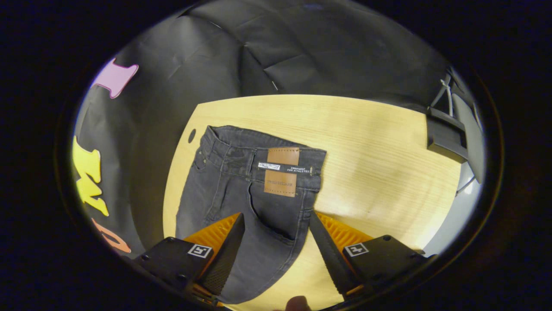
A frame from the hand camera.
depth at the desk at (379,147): 11.6 centimetres
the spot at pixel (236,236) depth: 10.7 centimetres
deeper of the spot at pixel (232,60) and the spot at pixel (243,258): The spot at pixel (232,60)
